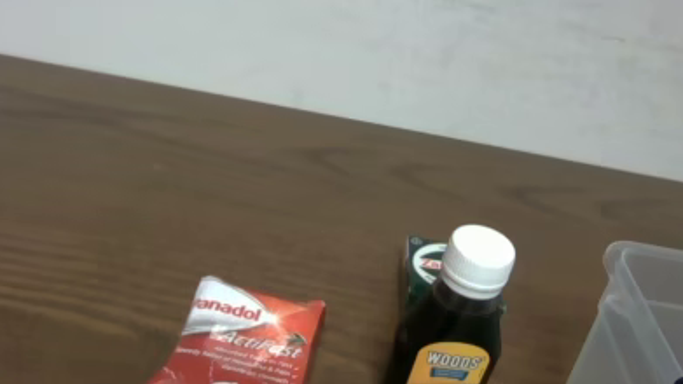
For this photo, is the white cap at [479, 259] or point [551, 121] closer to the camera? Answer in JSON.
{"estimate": "white cap at [479, 259]"}
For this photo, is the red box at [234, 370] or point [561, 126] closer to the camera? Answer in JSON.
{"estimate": "red box at [234, 370]"}
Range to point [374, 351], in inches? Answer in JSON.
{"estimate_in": 13.1}
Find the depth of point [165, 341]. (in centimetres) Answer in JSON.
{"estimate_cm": 31.6}
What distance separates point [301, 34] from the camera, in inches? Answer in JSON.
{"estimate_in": 22.3}
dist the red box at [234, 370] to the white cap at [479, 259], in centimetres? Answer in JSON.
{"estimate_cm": 12.0}
